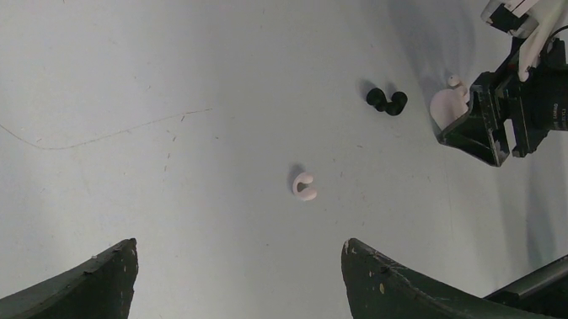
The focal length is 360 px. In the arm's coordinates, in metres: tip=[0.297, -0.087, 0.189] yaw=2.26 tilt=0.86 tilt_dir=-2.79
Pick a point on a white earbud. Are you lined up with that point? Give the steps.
White earbud: pixel (307, 194)
Going straight down, the gripper lands at: (165, 209)
Error right in the picture ≈ 0.142 m
Error up in the picture ≈ 0.011 m
Picture right, in the arm's axes = (cos(yaw), sin(yaw)) = (cos(2.26), sin(2.26)) = (-0.636, 0.772)
Picture up, in the arm's axes = (-sin(yaw), cos(yaw)) = (-0.772, -0.636)
Move = error right × picture right + error up × picture up = 0.142 × (-0.636, 0.772) + 0.011 × (-0.772, -0.636) = (-0.099, 0.103) m
New position = tip + move = (0.297, -0.087) + (-0.099, 0.103) = (0.198, 0.016) m
Length of the move = √((-0.099)² + 0.103²) = 0.143 m
Lined up (within 0.02 m)? 0.143 ≥ 0.02, so no
